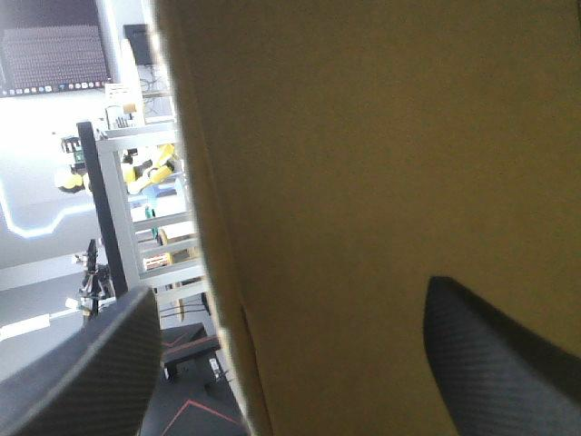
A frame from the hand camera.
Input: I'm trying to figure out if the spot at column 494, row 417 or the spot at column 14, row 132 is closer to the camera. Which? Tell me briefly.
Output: The spot at column 494, row 417 is closest.
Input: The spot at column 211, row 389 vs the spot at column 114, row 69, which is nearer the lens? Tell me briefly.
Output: The spot at column 211, row 389, by the look of it.
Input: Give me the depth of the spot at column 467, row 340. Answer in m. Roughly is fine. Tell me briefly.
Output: I'd estimate 0.1 m.
